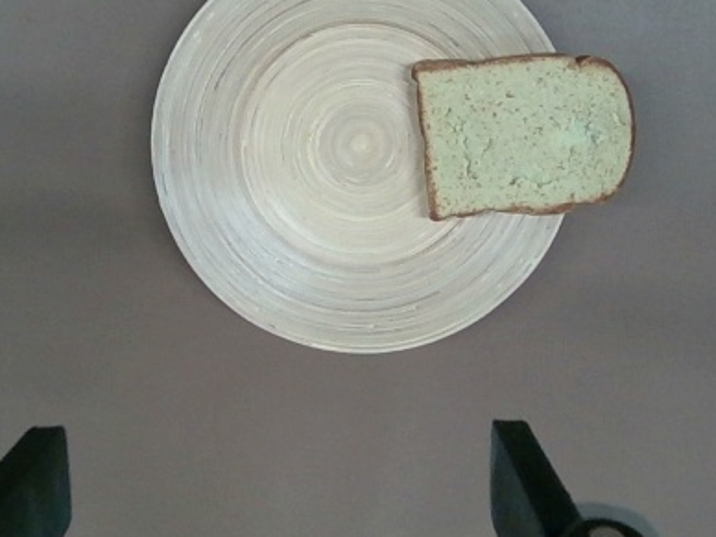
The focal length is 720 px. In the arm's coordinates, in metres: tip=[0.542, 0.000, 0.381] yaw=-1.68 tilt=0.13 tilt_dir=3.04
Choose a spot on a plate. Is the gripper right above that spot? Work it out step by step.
Plate: pixel (283, 126)
Going straight down, the gripper lands at: (313, 141)
Offset right in the picture ≈ -0.023 m
Offset up in the picture ≈ 0.013 m
Picture right, in the arm's axes = (cos(yaw), sin(yaw)) = (cos(-1.68), sin(-1.68)) = (-0.109, -0.994)
Picture up, in the arm's axes = (-sin(yaw), cos(yaw)) = (0.994, -0.109)
Move = offset right * picture right + offset up * picture up = -0.023 * (-0.109, -0.994) + 0.013 * (0.994, -0.109) = (0.015, 0.021) m
Goal = tip + move = (0.542, 0.000) + (0.015, 0.021) = (0.557, 0.021) m
Length of the move = sqrt(0.015^2 + 0.021^2) = 0.026 m
Lined up (within 0.02 m)? 0.026 >= 0.02, so no
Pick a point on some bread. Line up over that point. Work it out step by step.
Bread: pixel (530, 135)
Going straight down, the gripper lands at: (313, 141)
Offset right in the picture ≈ 0.148 m
Offset up in the picture ≈ 0.010 m
Picture right, in the arm's axes = (cos(yaw), sin(yaw)) = (cos(-1.68), sin(-1.68)) = (-0.109, -0.994)
Picture up, in the arm's axes = (-sin(yaw), cos(yaw)) = (0.994, -0.109)
Move = offset right * picture right + offset up * picture up = 0.148 * (-0.109, -0.994) + 0.010 * (0.994, -0.109) = (-0.006, -0.148) m
Goal = tip + move = (0.542, 0.000) + (-0.006, -0.148) = (0.536, -0.148) m
Length of the move = sqrt((-0.006)^2 + (-0.148)^2) = 0.148 m
Lined up before moving (within 0.02 m)? 0.148 >= 0.02, so no
